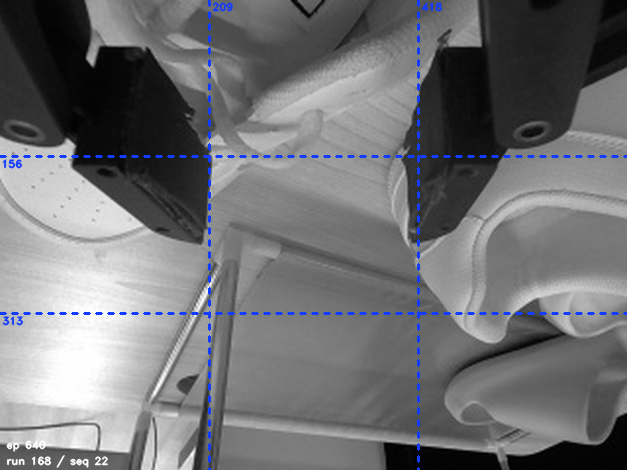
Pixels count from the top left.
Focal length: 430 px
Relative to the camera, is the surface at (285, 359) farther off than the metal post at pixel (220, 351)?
yep
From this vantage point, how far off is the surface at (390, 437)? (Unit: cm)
53.5 centimeters
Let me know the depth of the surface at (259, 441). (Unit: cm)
165.9 centimeters
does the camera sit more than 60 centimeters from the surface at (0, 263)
nope
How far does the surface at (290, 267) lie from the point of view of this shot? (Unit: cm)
29.4 centimeters
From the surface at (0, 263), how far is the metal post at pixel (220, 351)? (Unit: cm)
17.4 centimeters
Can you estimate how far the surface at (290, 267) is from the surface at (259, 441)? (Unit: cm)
158.3 centimeters
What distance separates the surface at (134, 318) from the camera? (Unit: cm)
33.0 centimeters
